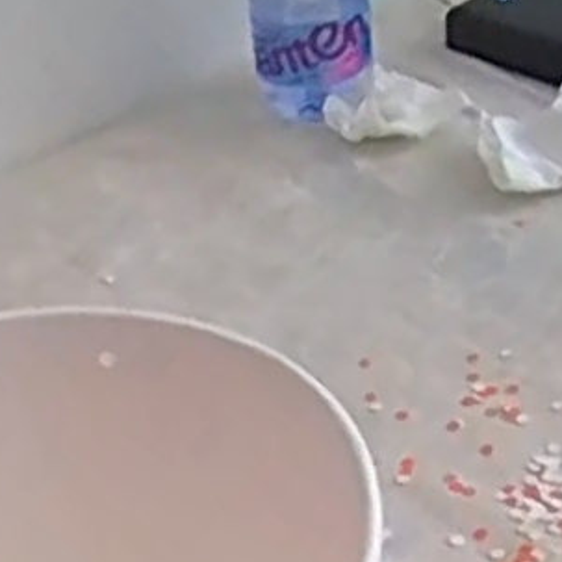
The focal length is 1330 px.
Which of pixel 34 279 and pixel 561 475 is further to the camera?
pixel 34 279

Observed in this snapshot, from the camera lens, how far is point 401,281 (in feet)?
1.965

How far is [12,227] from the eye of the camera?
667 mm

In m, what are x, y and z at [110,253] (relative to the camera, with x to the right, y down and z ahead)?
(-0.082, -0.013, 0.634)

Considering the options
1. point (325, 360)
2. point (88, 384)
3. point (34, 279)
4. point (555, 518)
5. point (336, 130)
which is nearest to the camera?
point (88, 384)

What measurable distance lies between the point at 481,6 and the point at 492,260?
22.7cm

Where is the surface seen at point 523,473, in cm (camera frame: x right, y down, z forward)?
(8.9, 7.1, 48.9)

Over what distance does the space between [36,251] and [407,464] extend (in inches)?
9.23

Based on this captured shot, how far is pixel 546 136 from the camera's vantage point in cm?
64.7

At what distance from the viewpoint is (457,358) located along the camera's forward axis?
1.808 ft

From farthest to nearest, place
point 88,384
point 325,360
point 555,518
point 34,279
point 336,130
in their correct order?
point 336,130 > point 34,279 > point 325,360 > point 555,518 > point 88,384

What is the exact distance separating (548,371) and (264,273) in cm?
14.1

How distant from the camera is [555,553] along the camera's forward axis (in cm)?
45.0

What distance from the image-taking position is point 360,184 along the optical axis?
672 millimetres

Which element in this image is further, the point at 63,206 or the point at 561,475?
the point at 63,206

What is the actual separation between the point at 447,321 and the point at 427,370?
0.038 meters

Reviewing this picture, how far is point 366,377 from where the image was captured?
540 millimetres

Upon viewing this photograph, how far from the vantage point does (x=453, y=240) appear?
0.622 meters

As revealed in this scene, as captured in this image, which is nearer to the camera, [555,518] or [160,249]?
[555,518]

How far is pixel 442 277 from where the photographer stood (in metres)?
0.602

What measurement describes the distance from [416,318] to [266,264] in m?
0.079

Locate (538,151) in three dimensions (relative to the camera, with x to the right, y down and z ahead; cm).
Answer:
(12.4, -6.2, 64.6)
